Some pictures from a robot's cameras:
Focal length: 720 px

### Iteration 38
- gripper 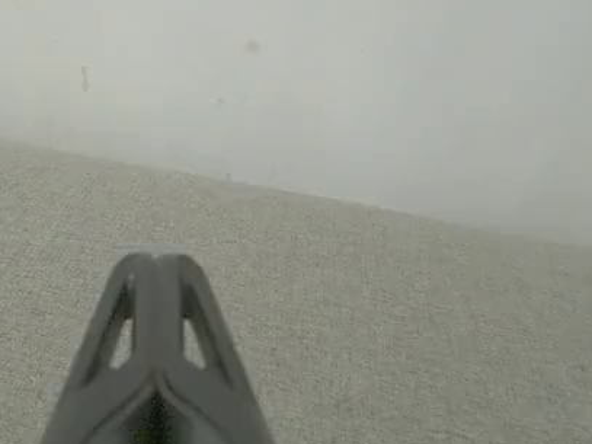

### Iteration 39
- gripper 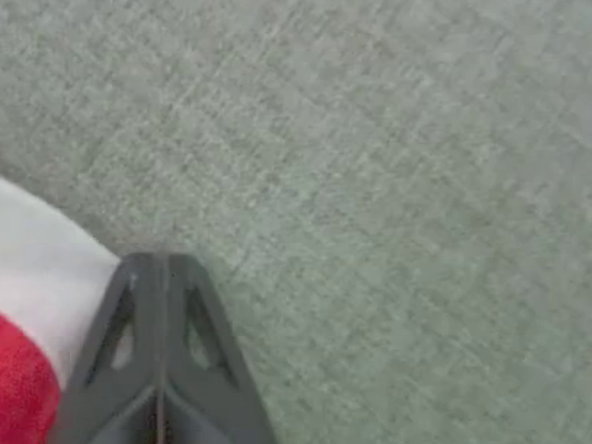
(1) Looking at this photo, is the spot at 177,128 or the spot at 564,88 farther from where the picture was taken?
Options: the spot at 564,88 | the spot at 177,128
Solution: the spot at 564,88
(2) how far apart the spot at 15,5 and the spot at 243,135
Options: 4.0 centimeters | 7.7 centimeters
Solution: 4.0 centimeters
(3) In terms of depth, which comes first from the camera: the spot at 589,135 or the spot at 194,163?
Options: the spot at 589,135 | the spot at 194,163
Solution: the spot at 194,163
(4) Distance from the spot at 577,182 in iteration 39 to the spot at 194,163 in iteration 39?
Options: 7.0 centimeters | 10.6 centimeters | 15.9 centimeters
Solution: 7.0 centimeters
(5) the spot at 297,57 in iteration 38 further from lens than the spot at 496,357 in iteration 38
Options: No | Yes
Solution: Yes
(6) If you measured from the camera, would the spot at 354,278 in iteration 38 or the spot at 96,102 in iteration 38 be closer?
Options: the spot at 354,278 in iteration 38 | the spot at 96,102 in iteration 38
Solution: the spot at 354,278 in iteration 38
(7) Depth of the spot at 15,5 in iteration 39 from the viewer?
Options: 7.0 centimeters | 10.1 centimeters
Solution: 10.1 centimeters
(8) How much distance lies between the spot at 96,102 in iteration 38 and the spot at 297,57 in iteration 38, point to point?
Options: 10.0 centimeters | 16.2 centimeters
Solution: 16.2 centimeters
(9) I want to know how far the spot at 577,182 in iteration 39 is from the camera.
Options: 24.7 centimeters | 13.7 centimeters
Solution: 13.7 centimeters
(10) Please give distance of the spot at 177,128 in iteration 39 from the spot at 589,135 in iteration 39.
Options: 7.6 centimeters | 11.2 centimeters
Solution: 7.6 centimeters
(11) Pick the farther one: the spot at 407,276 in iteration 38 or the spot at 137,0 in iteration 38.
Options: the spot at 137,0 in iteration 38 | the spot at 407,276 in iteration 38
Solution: the spot at 137,0 in iteration 38
